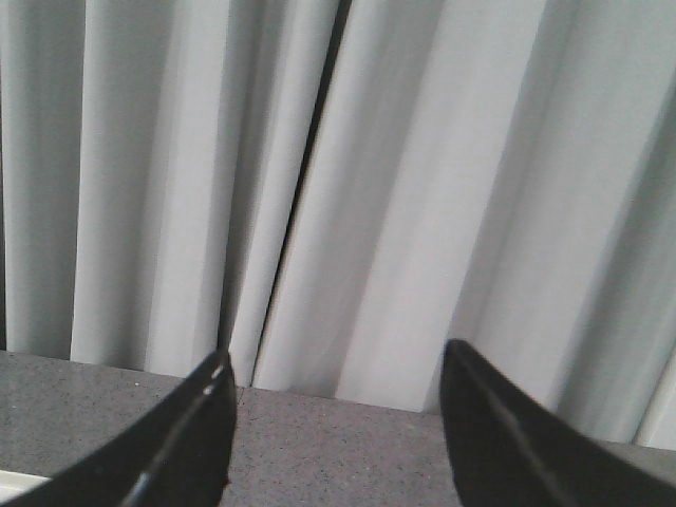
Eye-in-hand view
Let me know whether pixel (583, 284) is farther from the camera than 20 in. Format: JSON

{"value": true}

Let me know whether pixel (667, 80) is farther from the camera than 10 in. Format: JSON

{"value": true}

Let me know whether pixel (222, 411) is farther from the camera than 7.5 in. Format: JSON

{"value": false}

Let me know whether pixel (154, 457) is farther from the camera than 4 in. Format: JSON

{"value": false}

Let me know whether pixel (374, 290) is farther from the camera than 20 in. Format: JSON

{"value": true}

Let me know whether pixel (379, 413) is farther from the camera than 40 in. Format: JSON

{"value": false}

